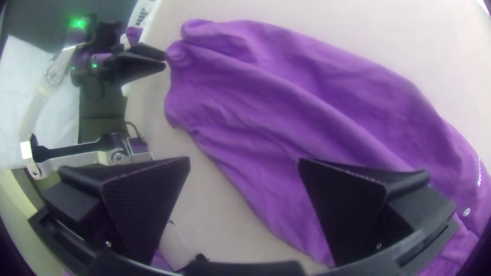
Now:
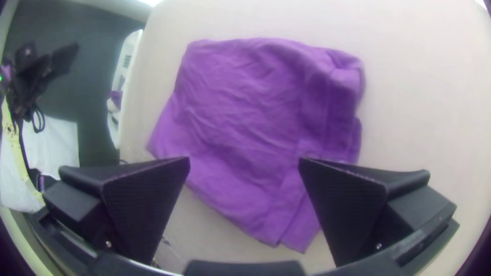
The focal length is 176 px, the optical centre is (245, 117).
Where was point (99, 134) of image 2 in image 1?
hidden
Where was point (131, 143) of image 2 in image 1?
[143, 99]
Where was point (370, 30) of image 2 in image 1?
out of view
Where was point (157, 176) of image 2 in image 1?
on the gripper
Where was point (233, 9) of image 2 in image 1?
out of view
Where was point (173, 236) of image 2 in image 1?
[183, 223]
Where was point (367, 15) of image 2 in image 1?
out of view
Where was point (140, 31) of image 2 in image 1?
out of view
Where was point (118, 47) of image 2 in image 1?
out of view
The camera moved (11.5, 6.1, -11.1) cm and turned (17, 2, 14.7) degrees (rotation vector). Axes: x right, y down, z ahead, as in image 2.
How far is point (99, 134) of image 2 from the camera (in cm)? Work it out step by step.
Match in image 1: hidden, so can't triangulate
Depth by eye: about 97.2 cm
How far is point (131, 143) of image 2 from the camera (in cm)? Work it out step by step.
Match in image 1: (143, 99)
Lens distortion: too large to triangulate
Depth by eye: about 54.2 cm
